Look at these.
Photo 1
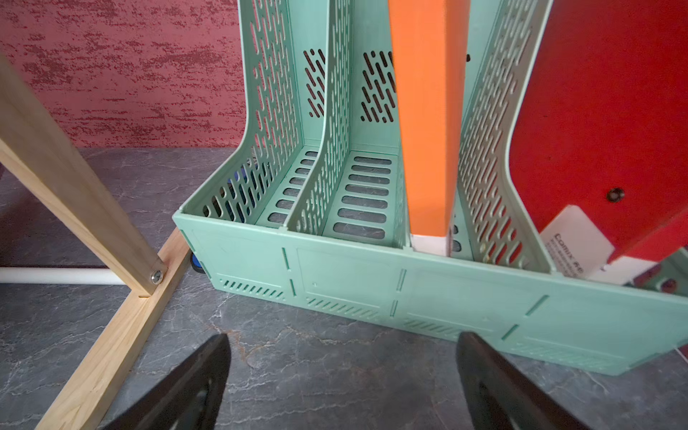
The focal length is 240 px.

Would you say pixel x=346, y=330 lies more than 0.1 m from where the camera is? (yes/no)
Yes.
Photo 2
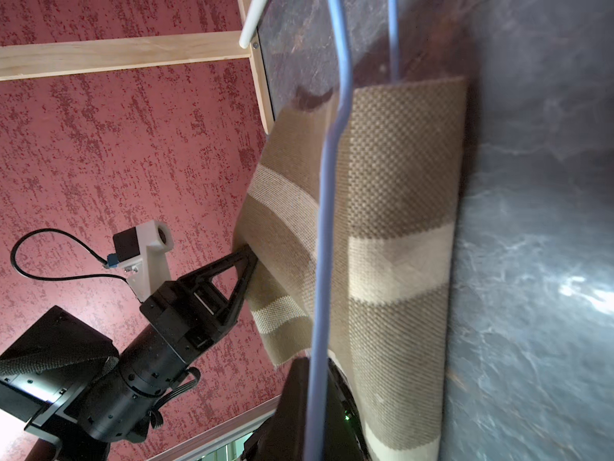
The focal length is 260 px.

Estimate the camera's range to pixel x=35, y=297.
0.461 m.
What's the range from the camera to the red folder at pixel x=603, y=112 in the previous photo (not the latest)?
0.149 m.
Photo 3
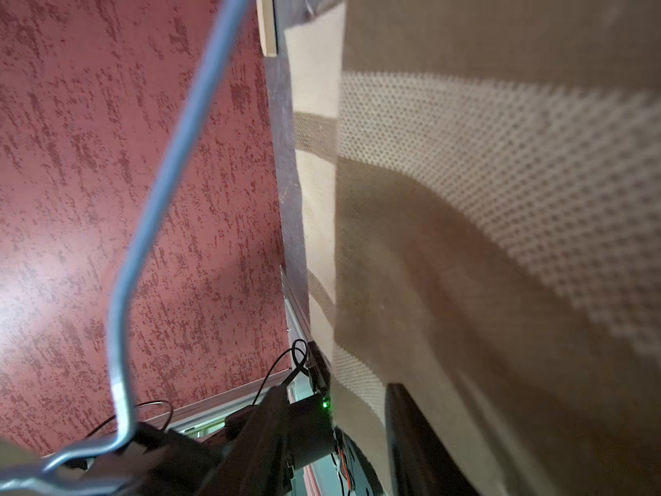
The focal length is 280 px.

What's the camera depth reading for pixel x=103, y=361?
0.538 m.
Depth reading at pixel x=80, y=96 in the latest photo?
0.388 m.
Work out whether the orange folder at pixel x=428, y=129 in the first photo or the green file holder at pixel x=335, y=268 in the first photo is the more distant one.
The green file holder.
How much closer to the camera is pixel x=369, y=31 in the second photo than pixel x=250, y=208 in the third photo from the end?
0.120 m.
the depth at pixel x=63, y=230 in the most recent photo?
0.437 m.
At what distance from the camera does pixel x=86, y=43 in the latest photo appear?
0.371 m.
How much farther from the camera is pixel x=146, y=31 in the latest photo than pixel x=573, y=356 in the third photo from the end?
0.221 m.
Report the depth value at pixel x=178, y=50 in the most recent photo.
0.412 m.
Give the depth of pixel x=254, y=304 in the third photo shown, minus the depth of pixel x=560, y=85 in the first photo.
0.430 m.
